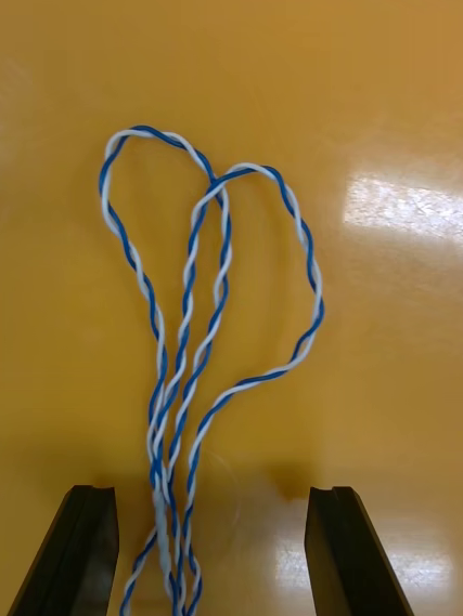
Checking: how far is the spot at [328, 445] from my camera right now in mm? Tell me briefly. It's roughly 111 millimetres from the lens.
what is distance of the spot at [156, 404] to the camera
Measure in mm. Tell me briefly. Somewhere near 102 millimetres.
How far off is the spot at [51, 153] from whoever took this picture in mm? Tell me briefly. Around 88 millimetres.
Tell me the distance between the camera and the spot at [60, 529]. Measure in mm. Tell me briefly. Roughly 85 millimetres.
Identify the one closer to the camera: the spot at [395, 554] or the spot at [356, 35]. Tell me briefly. Looks like the spot at [356, 35].
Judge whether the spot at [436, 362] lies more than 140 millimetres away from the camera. No
